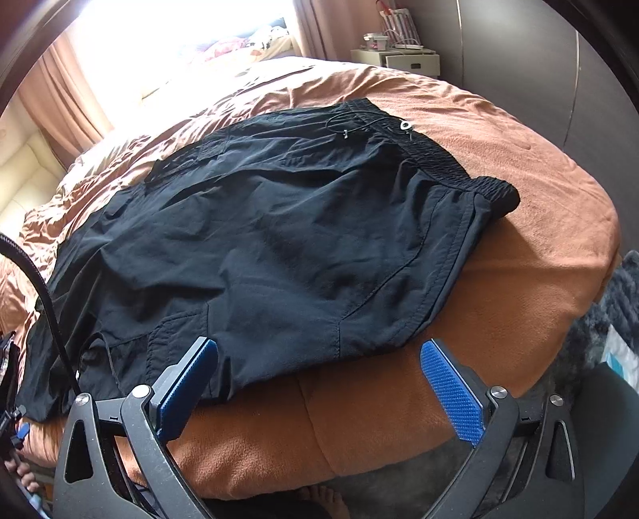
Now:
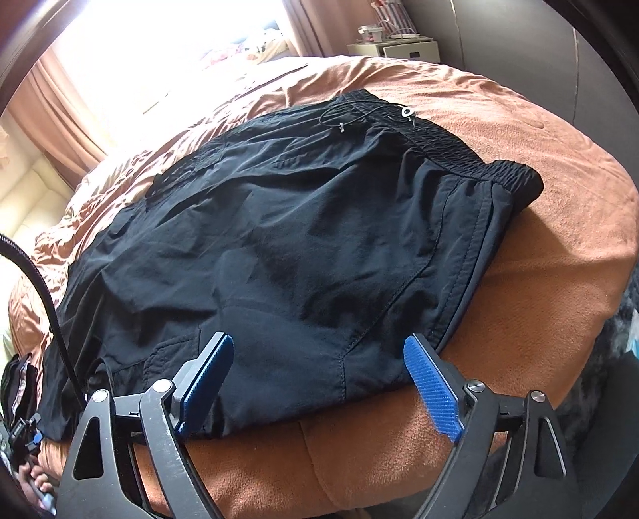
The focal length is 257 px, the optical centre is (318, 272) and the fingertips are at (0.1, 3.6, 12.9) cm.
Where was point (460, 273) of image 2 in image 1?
[445, 262]
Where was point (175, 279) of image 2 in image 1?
[181, 259]
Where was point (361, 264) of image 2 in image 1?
[358, 251]
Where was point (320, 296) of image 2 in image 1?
[322, 274]
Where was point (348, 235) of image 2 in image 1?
[348, 228]
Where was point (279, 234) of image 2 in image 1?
[287, 221]
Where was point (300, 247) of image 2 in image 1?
[307, 233]
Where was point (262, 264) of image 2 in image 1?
[270, 247]
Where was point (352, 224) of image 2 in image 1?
[352, 220]
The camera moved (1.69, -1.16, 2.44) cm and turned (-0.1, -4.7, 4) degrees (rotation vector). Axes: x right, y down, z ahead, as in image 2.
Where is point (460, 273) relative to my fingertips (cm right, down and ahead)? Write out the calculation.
In image 1: (445, 262)
Lens distortion: too large to triangulate
Estimated depth ~ 11.9 cm
Right of the camera ~ 7.4 cm
Down from the camera ~ 0.1 cm
From the fingertips = (right, down, depth) - fingertips = (7.4, 0.1, 11.9) - (0.1, 3.6, 12.9) = (7.3, -3.5, -1.0) cm
If I closed now, would that point be between the fingertips? no
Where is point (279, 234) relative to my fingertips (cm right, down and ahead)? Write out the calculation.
In image 1: (287, 221)
Lens distortion: small
With the camera's turn undone = (287, 221) rotated by (0.1, 4.7, -4) degrees = (305, 222)
Disparity in x = 305 - 279 = 26 px
Pixels from centre = 305 - 318 = -13 px
Depth = (focal length * move right - pixels from centre * move ahead) / disparity = (257 * 1.69 - (-13) * 2.44) / 26 = (434.33 - (-31.72)) / 26 = 466.05 / 26 = 17.9 cm
Right of the camera = (x - centre x) * depth / focal length = (279 - 318) * 17.9 / 257 = -2.7 cm
Down from the camera = (y - centre y) * depth / focal length = (234 - 272) * 17.9 / 257 = -2.6 cm
From the fingertips = (right, down, depth) - fingertips = (-2.7, -2.6, 17.9) - (0.1, 3.6, 12.9) = (-2.8, -6.2, 5.0) cm
If I closed now, would that point be between the fingertips? no
